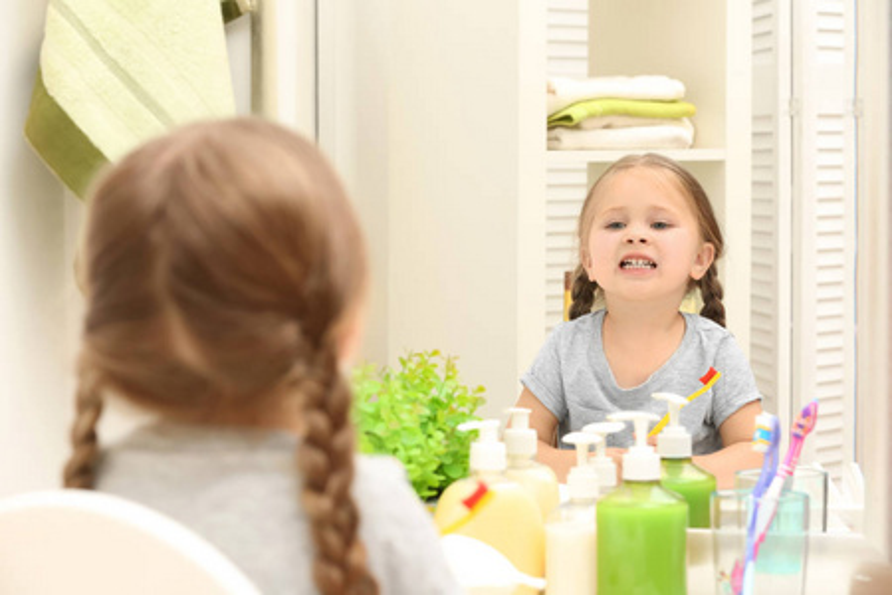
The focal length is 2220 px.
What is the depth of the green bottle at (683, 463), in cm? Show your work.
Opposite edges: (655, 393), (706, 528)
True size ≈ 14.9 cm
Apparent size = √((706 - 655)² + (528 - 393)²) = 144 px
Depth = focal length · true size / apparent size = 2220 · 14.9 / 144 = 229.7 cm
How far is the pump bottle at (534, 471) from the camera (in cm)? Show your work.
Opposite edges: (505, 412), (548, 517)
True size ≈ 11.8 cm
Apparent size = √((548 - 505)² + (517 - 412)²) = 113 px
Depth = focal length · true size / apparent size = 2220 · 11.8 / 113 = 231.8 cm
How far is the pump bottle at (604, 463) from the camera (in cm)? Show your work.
Opposite edges: (591, 423), (606, 493)
True size ≈ 7.3 cm
Apparent size = √((606 - 591)² + (493 - 423)²) = 72 px
Depth = focal length · true size / apparent size = 2220 · 7.3 / 72 = 225.1 cm
